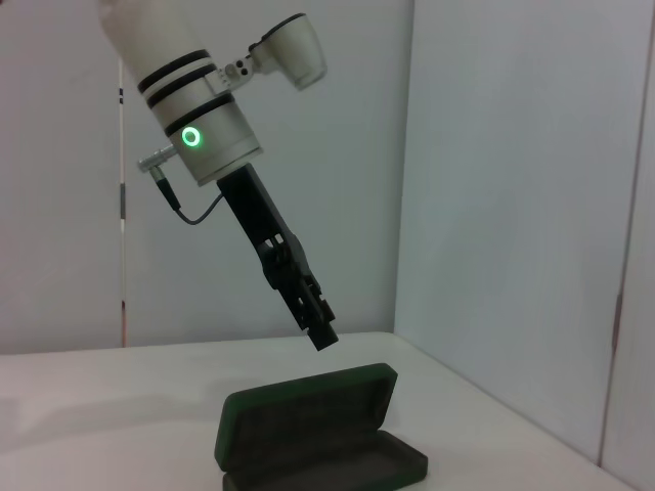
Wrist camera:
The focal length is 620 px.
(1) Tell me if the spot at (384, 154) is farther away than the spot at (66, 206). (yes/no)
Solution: yes
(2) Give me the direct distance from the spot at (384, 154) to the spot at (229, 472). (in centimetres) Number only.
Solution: 50.2
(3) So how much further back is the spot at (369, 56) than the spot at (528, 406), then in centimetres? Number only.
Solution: 21.5
